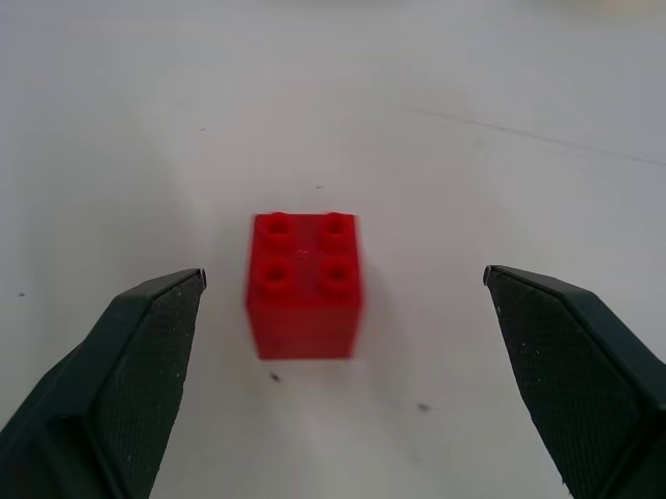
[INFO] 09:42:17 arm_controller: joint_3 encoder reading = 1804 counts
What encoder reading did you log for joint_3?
1804 counts
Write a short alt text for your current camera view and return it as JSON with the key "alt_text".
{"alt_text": "A red block with four round studs on a pale surface, seen between two dark gripper fingers."}
From where the camera stands, is the point at [96, 463] or the point at [296, 395] closer? Format: JSON
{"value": "point at [96, 463]"}
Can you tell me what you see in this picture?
A red toy-like block with four studs on top sits on a whitish surface with a few dark specks, with your two dark gripper fingers on either side.
Q: distance between the red cube at [306, 283] and the point at [263, 308] (centimetres)? Format: JSON
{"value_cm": 1.3}
Determine whether the point at [263, 308] or the point at [631, 470] is closer to the camera. Format: JSON
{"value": "point at [631, 470]"}
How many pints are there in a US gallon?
8 pints
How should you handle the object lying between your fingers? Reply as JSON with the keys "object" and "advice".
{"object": "red studded block", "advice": "Center the fingers on two opposite flat sides, close gently until the grip is firm, then lift straight up."}
between the point at [141, 398] and the red cube at [306, 283] which is further from camera
Format: JSON
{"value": "red cube at [306, 283]"}
